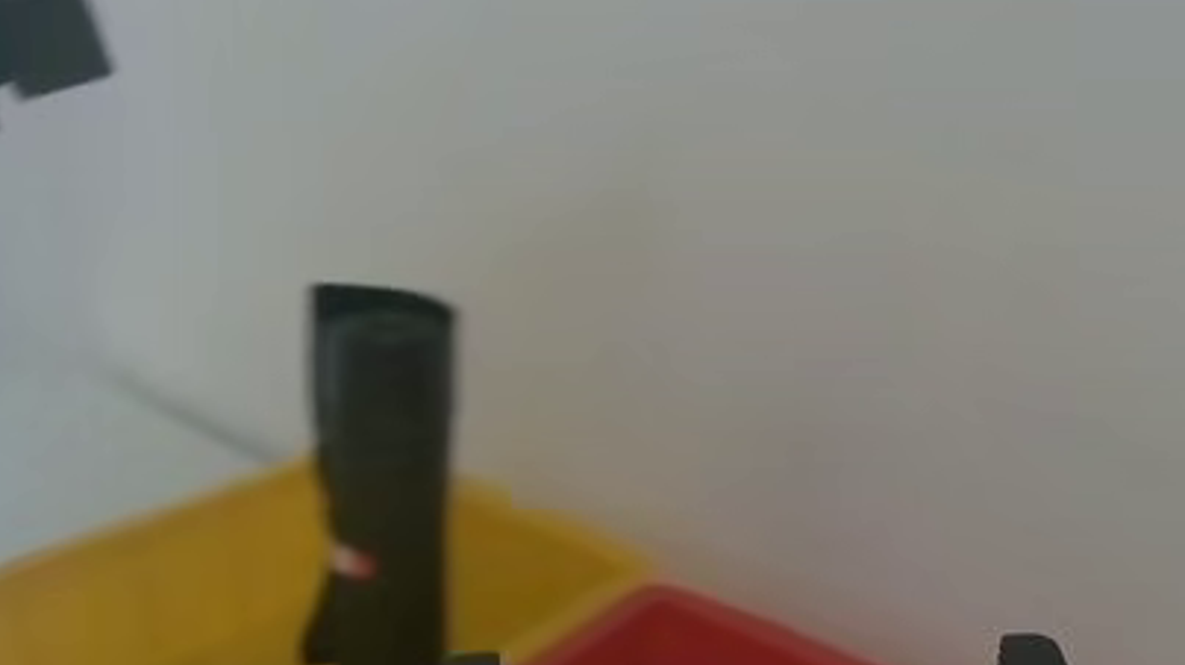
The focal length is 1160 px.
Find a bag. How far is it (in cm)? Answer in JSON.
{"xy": [374, 510], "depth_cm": 38.9}
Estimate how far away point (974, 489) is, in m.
0.40
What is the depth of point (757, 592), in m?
0.47
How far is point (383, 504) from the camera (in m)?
0.39
